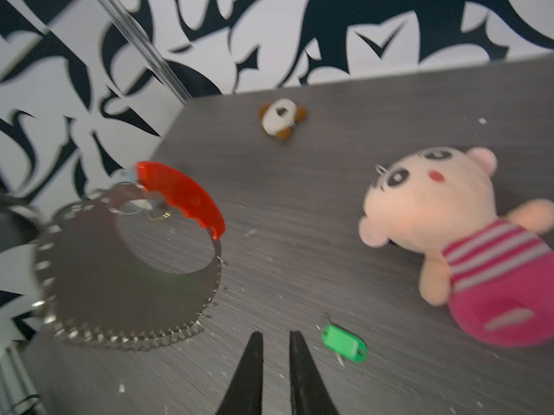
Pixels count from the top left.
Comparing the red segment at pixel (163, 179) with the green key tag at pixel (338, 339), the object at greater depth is the green key tag.
